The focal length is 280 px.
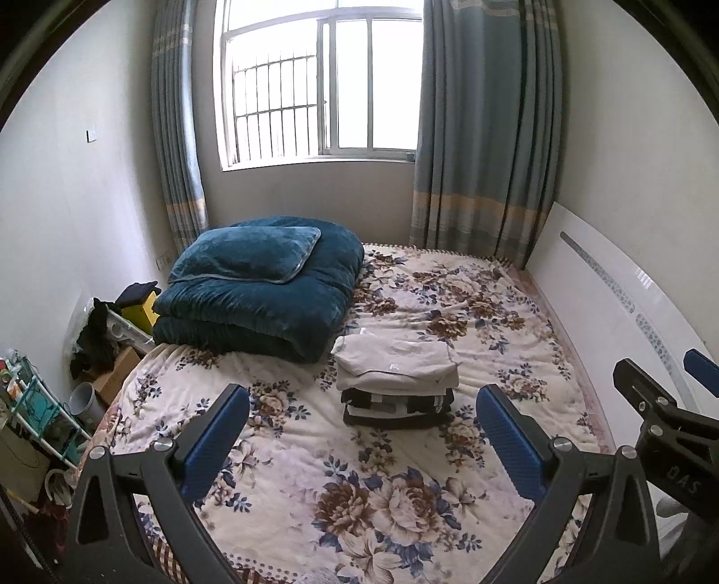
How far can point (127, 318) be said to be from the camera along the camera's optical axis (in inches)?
54.62

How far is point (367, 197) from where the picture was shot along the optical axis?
5.554 ft

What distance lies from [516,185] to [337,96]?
1275 mm

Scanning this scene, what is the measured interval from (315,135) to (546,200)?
1.616m

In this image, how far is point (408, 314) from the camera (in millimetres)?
1145

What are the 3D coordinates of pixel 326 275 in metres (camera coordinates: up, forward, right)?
(0.118, 1.071, -0.142)

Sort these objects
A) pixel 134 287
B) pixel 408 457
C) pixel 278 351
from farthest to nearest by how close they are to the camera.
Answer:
pixel 134 287 > pixel 278 351 > pixel 408 457

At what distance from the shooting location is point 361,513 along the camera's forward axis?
0.541 meters

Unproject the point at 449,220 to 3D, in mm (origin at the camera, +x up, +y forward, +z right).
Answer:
(536, 1625, 548)

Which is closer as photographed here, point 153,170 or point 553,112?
point 553,112

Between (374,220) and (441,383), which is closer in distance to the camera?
(441,383)

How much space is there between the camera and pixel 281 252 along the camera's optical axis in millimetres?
1041

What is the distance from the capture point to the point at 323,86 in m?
1.398

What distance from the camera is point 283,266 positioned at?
1.004 metres

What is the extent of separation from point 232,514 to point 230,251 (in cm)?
98.2

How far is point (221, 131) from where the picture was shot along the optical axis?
156.4 cm

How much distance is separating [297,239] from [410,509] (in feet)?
3.463

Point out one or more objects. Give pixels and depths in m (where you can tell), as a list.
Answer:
- rack (41,404)
- flowered bed (315,490): 0.587 m
- pillow (251,254): 1.035 m
